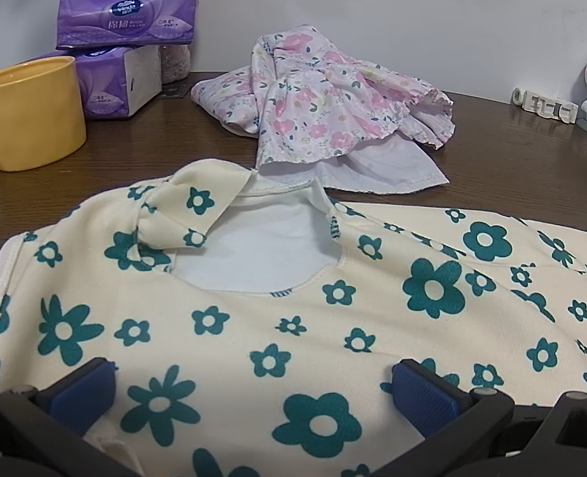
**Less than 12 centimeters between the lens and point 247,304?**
nope

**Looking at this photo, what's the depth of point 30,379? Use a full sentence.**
The range from the camera to point 30,379 is 13.3 centimeters.

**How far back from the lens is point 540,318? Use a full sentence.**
The distance between the lens and point 540,318 is 17.4 centimeters.

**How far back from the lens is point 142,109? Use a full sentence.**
Relative to the camera, point 142,109 sits at a depth of 41.7 centimeters.

